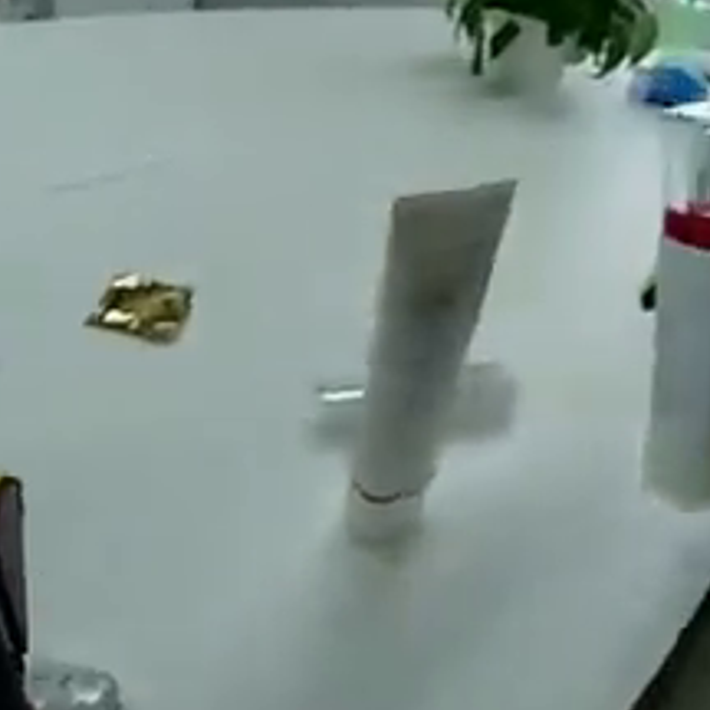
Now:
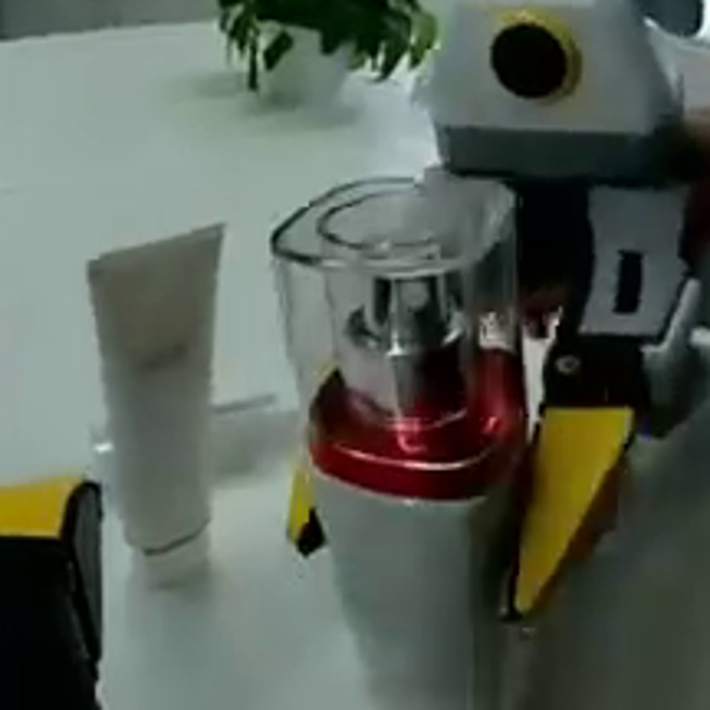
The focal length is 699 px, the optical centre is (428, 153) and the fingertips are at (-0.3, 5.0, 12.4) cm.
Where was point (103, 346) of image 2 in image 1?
[388, 283]
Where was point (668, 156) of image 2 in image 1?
out of view
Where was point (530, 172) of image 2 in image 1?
out of view
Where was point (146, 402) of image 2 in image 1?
[416, 347]
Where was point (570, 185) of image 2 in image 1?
out of view
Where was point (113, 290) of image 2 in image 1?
[407, 230]
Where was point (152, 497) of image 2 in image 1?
[400, 443]
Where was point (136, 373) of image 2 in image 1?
[417, 312]
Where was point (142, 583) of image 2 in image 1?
[351, 533]
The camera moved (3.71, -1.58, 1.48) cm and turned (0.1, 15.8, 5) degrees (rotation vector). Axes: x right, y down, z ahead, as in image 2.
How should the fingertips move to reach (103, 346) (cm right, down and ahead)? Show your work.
Match in image 1: (388, 283)
Lens distortion: too large to triangulate
Depth ≈ 22.4 cm
Right of the camera ≈ -11.6 cm
Down from the camera ≈ 6.9 cm
Offset = (right, down, depth) − fingertips = (-11.6, 6.9, 22.4) − (-0.3, 5.0, 12.4) = (-11.3, 1.9, 10.0) cm
Would closing now pinch that exact spot? no
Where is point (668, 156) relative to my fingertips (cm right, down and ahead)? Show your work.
Match in image 1: out of view, so can't triangulate
Depth ≈ 20.0 cm
Right of the camera ≈ 7.2 cm
Down from the camera ≈ 0.1 cm
Offset = (right, down, depth) − fingertips = (7.2, 0.1, 20.0) − (-0.3, 5.0, 12.4) = (7.5, -4.9, 7.6) cm
Would closing now pinch that exact spot? no
